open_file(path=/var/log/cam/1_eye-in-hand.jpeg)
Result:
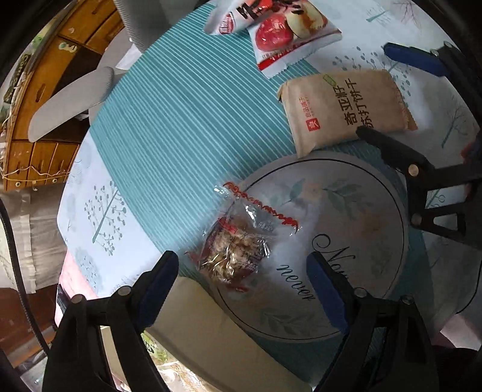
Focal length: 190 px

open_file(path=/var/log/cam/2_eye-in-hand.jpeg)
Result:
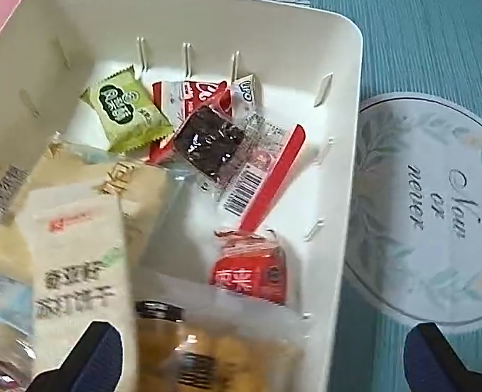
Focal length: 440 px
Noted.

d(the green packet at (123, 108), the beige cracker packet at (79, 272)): 0.145m
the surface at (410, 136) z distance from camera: 0.339m
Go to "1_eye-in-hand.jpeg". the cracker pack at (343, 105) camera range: 0.109m
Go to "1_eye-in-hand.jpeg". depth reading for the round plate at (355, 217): 0.133m
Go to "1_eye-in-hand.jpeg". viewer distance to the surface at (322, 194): 0.136m
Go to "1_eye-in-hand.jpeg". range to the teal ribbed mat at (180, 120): 0.148m
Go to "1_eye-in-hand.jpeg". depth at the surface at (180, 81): 0.142m
